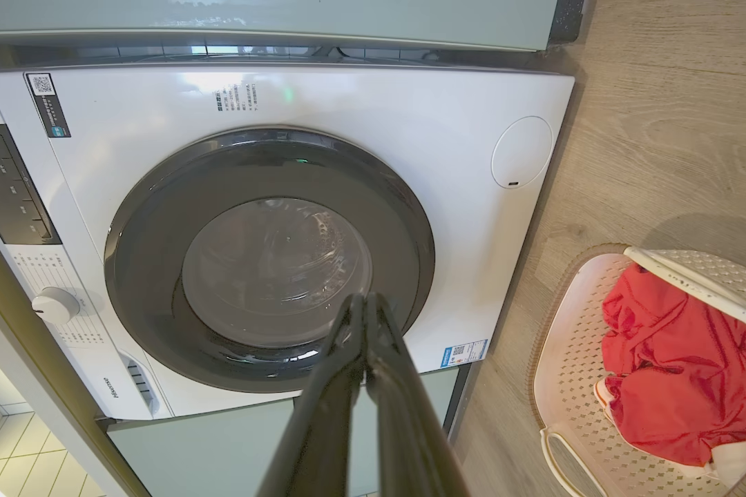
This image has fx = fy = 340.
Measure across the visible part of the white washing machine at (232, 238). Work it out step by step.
Actual span ≈ 81.0 cm
Edge pixels: (1, 247), (527, 227)
Span in the image = √((527 − 1)² + (247 − 227)²) = 526 px
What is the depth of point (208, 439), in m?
0.719
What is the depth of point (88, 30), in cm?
35.7
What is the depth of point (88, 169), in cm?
41.3
